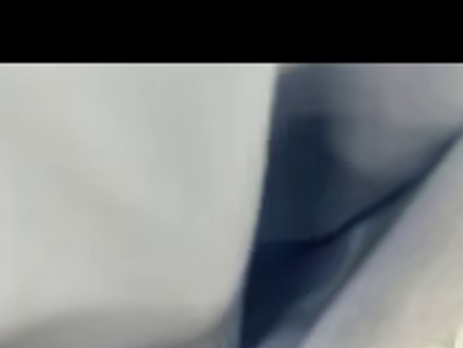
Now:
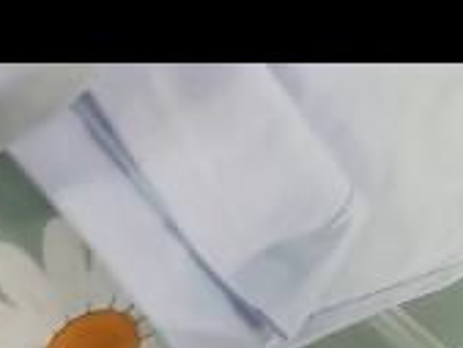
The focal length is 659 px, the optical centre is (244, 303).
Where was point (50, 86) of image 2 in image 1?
out of view
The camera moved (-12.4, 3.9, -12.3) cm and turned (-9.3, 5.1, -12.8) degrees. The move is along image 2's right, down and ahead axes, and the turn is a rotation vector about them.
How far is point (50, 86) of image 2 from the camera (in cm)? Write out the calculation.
In image 1: out of view, so can't triangulate
Estimated depth ≈ 19.1 cm
